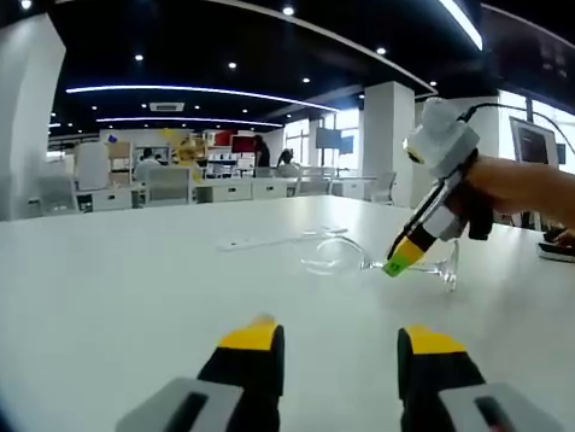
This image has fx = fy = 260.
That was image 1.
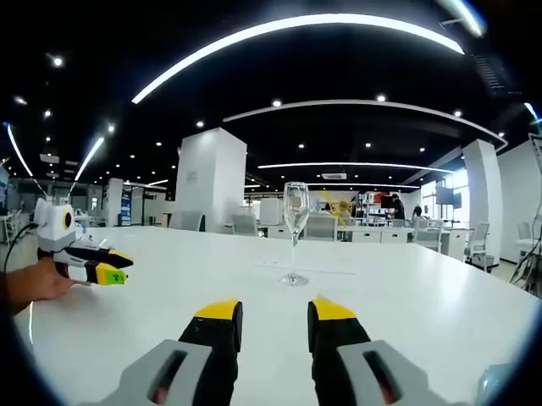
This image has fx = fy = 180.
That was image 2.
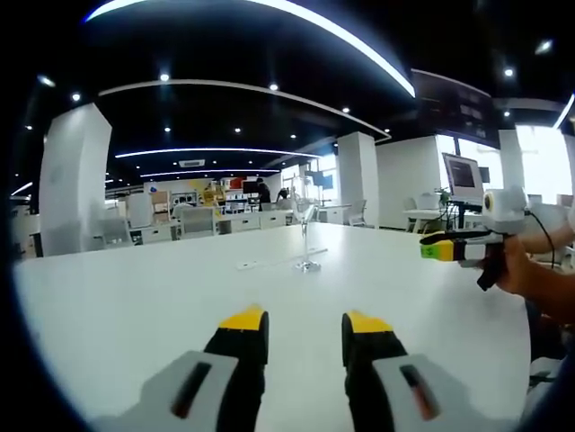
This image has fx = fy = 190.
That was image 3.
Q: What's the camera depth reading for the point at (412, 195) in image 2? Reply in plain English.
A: From where the picture was taken, the point at (412, 195) in image 2 is about 4.86 meters away.
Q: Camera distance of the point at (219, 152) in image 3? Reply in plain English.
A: The camera's distance to the point at (219, 152) in image 3 comes out to 4.95 meters.
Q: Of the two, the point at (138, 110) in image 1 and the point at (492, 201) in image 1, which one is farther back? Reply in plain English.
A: Of the point at (138, 110) in image 1 and the point at (492, 201) in image 1, the one farther from the camera is the point at (138, 110) in image 1.
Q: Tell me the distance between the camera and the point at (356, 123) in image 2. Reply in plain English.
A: Seen from the camera, the point at (356, 123) in image 2 lies at a depth of 2.96 meters.
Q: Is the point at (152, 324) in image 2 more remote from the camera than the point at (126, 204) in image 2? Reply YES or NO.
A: NO.
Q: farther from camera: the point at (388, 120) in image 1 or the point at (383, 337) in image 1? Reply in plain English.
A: Ranking the point at (388, 120) in image 1 and the point at (383, 337) in image 1 by depth, the farther comes out as the point at (388, 120) in image 1.
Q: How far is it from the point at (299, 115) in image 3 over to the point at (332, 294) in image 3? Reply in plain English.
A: The segment joining the point at (299, 115) in image 3 and the point at (332, 294) in image 3 has a length of 4.03 meters.
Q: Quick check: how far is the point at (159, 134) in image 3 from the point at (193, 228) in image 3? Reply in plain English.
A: The point at (159, 134) in image 3 and the point at (193, 228) in image 3 are 3.06 meters apart.
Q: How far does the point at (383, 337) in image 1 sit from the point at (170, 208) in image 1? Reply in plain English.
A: From the point at (170, 208) in image 1 to the point at (383, 337) in image 1 it is 0.87 meters.
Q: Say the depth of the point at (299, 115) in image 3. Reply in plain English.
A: The camera's distance to the point at (299, 115) in image 3 comes out to 3.60 meters.
